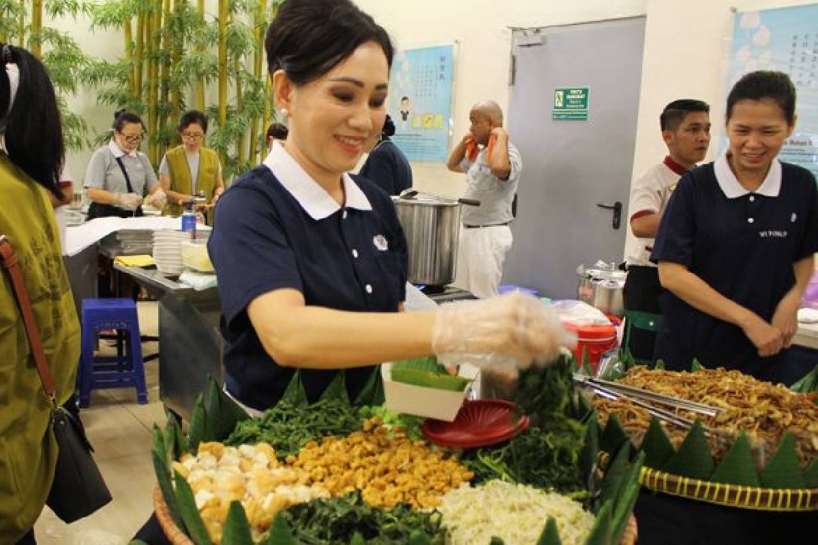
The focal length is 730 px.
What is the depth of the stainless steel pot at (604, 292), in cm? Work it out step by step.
Edge pixels: (612, 262), (612, 316)
Actual span: about 25.5 cm
Span in the image = 316 - 262 = 54 px
Depth = focal length * actual span / span in the image = 730 * 25.5 / 54 = 344.7 cm
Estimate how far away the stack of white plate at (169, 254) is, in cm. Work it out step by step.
Edge pixels: (171, 229), (172, 274)
Actual span: about 20.9 cm
Span in the image = sqrt((172 - 171)^2 + (274 - 229)^2) = 45 px
Depth = focal length * actual span / span in the image = 730 * 20.9 / 45 = 339.0 cm
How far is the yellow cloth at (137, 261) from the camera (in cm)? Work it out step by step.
Edge pixels: (114, 260), (154, 260)
Actual span: about 20.1 cm
Span in the image = 154 - 114 = 40 px
Depth = focal length * actual span / span in the image = 730 * 20.1 / 40 = 366.8 cm
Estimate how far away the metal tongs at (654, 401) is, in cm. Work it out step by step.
Edge pixels: (574, 379), (715, 415)
Actual span: about 30.1 cm
Span in the image = sqrt((715 - 574)^2 + (415 - 379)^2) = 146 px
Depth = focal length * actual span / span in the image = 730 * 30.1 / 146 = 150.5 cm
